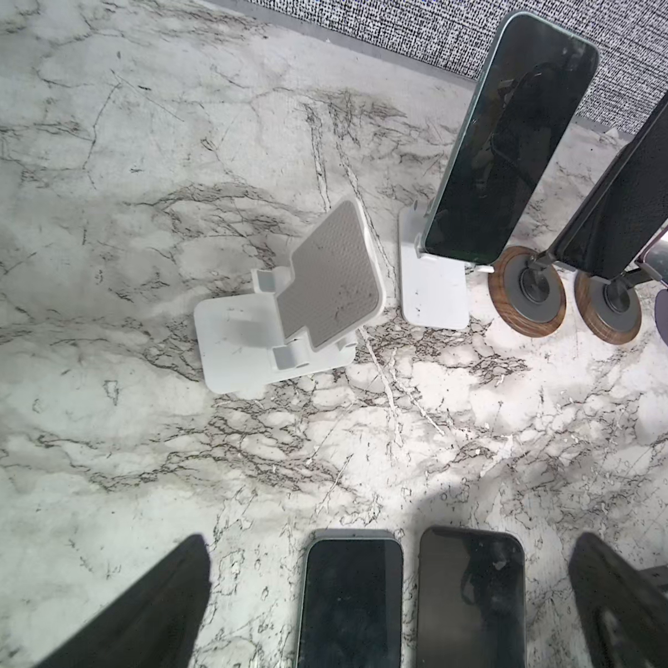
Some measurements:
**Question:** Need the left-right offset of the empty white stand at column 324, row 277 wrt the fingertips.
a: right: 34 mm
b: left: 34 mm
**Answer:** b: left: 34 mm

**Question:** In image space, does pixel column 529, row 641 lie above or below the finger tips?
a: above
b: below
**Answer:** b: below

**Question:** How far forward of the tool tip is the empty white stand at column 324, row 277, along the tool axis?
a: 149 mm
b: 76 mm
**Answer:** a: 149 mm

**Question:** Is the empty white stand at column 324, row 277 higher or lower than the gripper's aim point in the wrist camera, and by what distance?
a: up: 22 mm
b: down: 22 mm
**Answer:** a: up: 22 mm

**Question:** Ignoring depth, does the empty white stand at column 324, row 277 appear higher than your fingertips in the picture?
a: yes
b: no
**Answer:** a: yes

